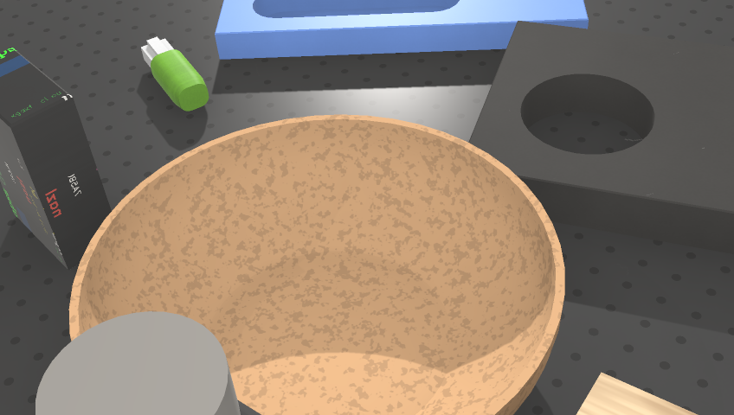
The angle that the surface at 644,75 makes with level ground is 0 deg.
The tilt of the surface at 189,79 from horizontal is 7 deg.
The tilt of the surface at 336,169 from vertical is 34 deg.
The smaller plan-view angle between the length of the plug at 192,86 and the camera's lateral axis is 59 deg.
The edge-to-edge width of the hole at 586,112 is 5 cm.
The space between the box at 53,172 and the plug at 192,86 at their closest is 6 cm.
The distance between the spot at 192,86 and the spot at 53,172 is 10 cm.
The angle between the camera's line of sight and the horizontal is 43 deg.
